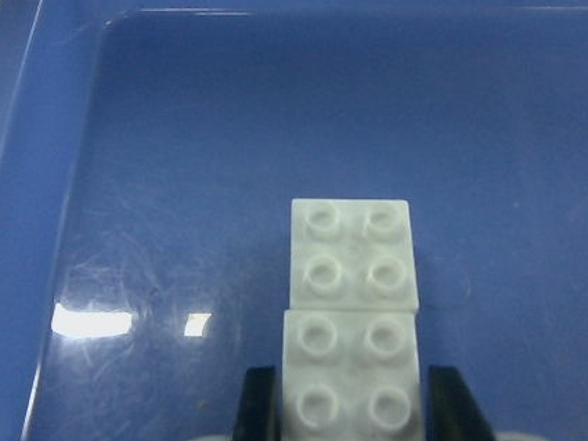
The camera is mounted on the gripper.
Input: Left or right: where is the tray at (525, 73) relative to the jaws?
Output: right
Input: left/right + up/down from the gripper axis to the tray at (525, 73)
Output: 6.7 cm to the right, 8.5 cm up
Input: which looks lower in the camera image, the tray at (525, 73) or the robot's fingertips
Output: the robot's fingertips
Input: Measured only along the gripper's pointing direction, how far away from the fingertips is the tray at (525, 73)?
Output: 8.2 cm
